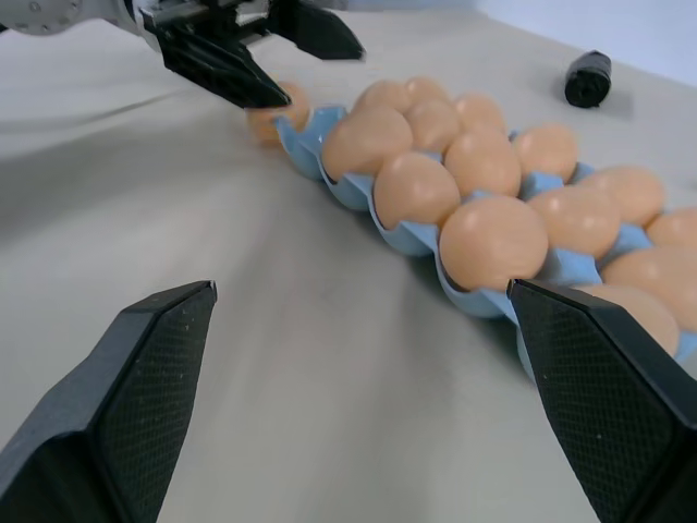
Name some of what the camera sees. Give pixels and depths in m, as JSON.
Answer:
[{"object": "carton", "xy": [410, 239], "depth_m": 0.202}]

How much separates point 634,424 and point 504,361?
0.415 feet

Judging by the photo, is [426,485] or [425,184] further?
[425,184]

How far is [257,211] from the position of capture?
0.820 feet

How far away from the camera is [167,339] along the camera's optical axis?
0.08 m

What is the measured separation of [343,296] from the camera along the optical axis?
8.05 inches

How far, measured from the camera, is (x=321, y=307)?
198mm

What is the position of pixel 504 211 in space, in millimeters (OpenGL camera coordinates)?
(68, 20, -179)

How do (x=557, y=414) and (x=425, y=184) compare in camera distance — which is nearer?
(x=557, y=414)

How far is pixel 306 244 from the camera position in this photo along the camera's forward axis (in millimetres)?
233

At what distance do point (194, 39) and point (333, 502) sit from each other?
0.23 meters

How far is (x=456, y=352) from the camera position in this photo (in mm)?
185

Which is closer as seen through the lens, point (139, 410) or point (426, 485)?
point (139, 410)

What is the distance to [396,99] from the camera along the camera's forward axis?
0.28 meters

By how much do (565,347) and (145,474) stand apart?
0.247 feet

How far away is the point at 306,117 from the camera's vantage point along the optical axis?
30.1cm

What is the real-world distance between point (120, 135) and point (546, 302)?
0.31m

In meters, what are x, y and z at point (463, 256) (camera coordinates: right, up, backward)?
(0.050, 0.002, -0.177)
